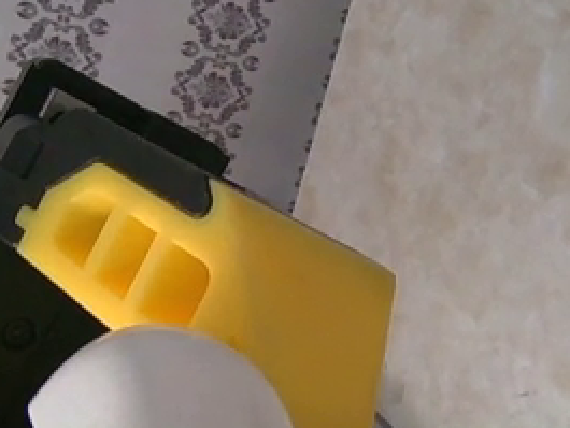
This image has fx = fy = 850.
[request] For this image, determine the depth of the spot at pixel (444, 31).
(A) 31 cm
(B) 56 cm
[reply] (B) 56 cm
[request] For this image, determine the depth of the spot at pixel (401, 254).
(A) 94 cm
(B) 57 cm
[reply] (B) 57 cm
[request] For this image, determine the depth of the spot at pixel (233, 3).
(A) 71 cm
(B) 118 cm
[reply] (A) 71 cm
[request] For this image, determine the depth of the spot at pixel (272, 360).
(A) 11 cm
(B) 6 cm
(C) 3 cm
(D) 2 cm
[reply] (A) 11 cm
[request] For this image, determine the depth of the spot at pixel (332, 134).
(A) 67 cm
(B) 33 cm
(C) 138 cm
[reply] (A) 67 cm
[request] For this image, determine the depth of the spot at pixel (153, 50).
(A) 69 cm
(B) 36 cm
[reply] (A) 69 cm
